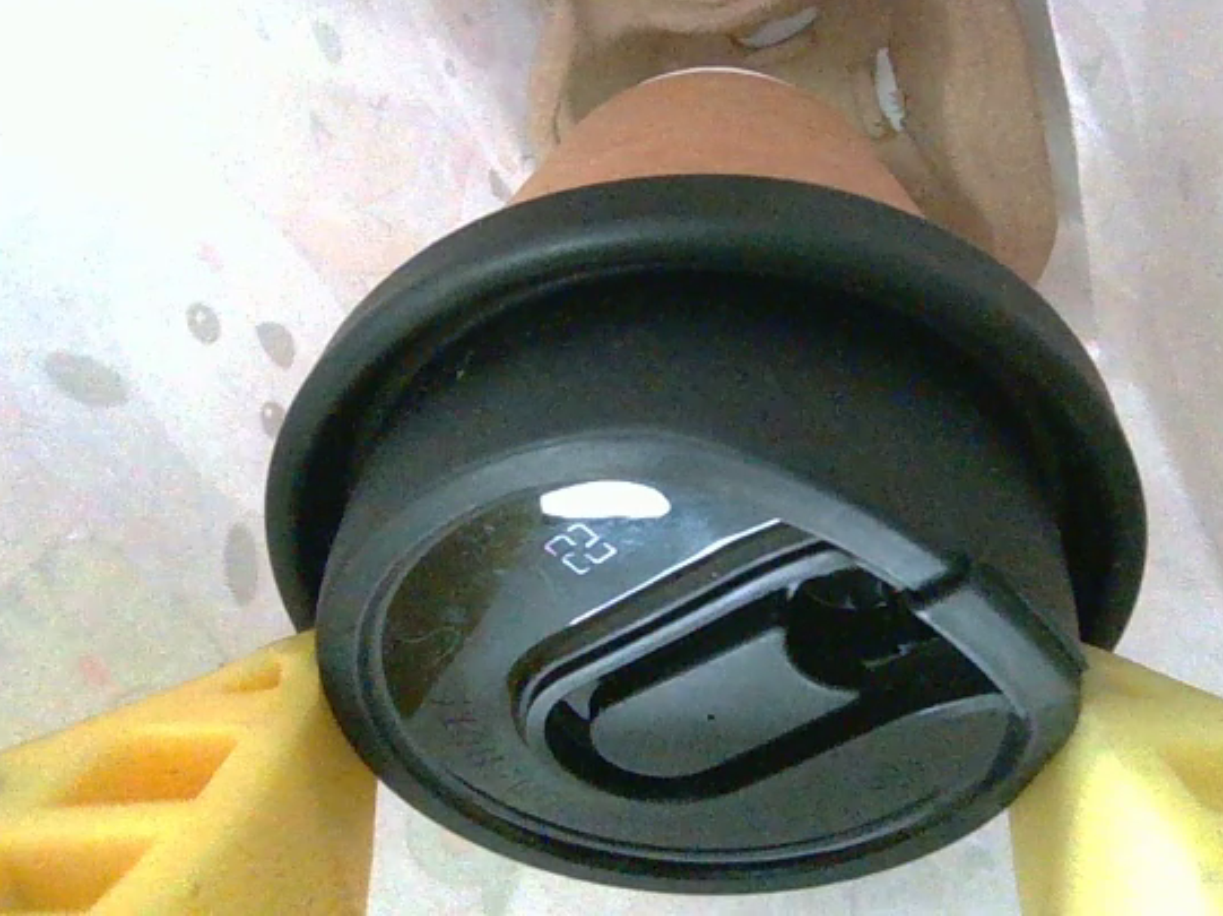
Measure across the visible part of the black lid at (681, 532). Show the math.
Actual span ≈ 8.9 cm
Edge pixels: (270, 532), (1142, 532)
Span in pixels = 1142 − 270 = 872 px
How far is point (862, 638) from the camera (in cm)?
8.1
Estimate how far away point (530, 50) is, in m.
0.229
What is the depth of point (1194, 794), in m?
0.067
